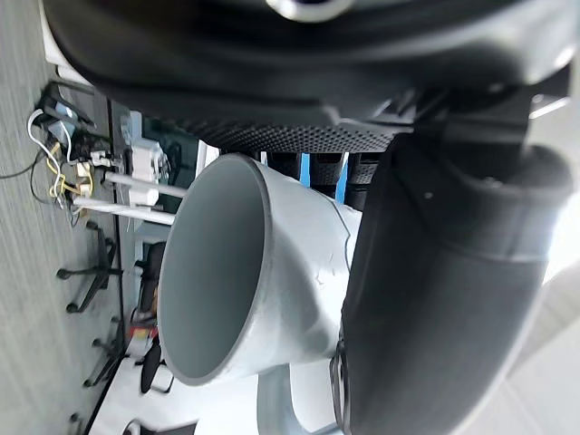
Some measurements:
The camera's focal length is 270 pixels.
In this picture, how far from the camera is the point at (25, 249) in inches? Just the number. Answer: 48.2
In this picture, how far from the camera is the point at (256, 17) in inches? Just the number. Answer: 1.5
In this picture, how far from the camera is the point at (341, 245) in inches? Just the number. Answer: 3.6
